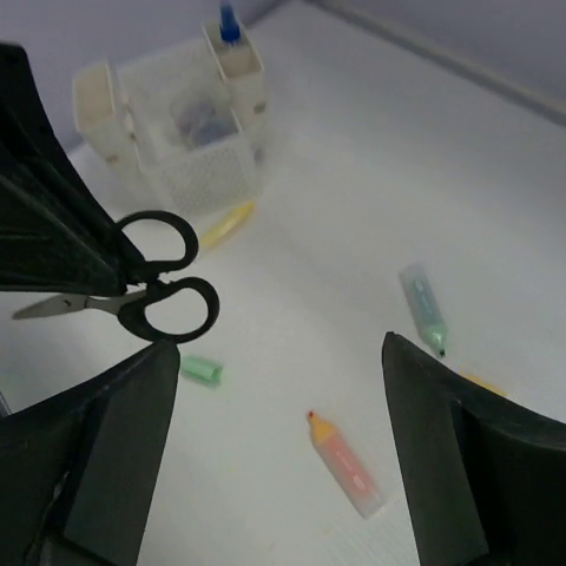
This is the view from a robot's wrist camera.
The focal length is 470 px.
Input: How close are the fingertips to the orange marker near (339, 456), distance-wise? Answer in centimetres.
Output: 30.3 centimetres
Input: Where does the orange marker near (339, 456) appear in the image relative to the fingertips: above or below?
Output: Below
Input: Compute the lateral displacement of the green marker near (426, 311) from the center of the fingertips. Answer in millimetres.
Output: 138 millimetres right
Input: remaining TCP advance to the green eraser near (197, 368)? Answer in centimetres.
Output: 15.8 centimetres
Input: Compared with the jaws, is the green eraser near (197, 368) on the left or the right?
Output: Left
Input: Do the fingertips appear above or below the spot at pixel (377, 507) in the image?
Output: Above
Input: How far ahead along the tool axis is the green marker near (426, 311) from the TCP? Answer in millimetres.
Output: 200 millimetres
